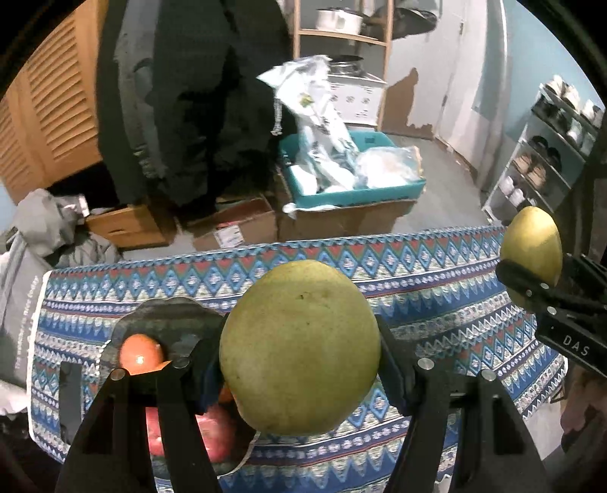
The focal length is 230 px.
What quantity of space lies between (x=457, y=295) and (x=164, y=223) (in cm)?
89.1

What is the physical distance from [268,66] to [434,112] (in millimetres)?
1627

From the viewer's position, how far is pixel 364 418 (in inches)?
8.69

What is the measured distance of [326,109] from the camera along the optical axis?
0.524 metres

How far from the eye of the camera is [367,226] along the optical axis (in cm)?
60.3

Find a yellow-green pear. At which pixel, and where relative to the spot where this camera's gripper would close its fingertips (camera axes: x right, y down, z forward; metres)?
[299, 349], offset (0.000, -0.004, -0.059)

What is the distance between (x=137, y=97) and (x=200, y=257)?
1.232 ft

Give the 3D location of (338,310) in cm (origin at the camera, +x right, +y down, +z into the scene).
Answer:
(1.3, 2.0, 8.2)

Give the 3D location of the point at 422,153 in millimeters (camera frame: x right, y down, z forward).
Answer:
(860, -731, 1382)

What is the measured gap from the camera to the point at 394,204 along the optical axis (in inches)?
21.91

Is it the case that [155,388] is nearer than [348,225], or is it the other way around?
[155,388]

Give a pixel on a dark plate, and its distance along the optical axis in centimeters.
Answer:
(170, 315), 28.8 centimeters

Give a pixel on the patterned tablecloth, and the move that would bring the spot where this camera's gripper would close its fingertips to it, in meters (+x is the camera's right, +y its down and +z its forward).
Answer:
[436, 303], offset (0.217, 0.043, 0.196)

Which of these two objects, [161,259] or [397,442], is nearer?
[397,442]

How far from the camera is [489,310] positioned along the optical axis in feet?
1.041

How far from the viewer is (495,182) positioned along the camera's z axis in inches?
40.97

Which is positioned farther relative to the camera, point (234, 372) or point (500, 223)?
point (500, 223)

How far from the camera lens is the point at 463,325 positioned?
306 mm

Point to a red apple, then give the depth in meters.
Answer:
(212,436), 0.163 meters

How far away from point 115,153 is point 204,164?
0.242 metres

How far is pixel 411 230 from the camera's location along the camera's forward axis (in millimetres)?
926

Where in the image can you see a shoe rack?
(542, 159)
